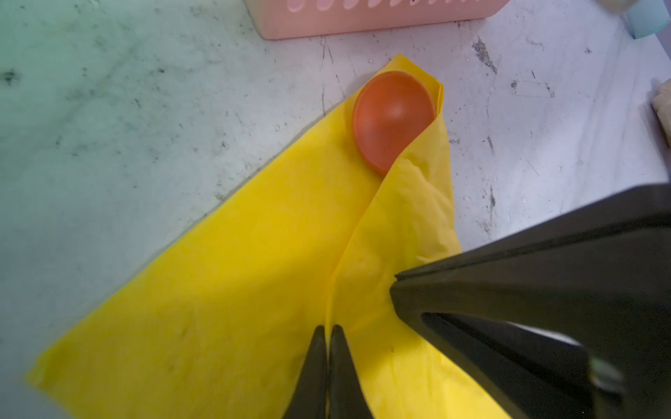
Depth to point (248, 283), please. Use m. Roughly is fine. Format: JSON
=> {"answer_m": 0.09}
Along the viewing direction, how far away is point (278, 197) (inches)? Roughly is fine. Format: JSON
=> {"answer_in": 4}
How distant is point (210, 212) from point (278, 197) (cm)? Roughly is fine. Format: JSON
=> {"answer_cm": 3}
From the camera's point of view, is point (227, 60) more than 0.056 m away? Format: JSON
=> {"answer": true}
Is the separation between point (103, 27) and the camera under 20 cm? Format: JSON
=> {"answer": true}
